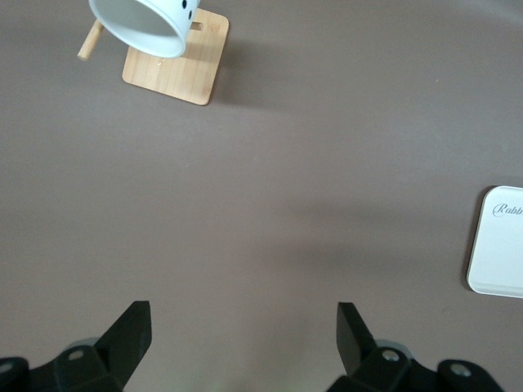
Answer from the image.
The cup near (148, 24) is located 0.334 meters from the end effector's fingertips.
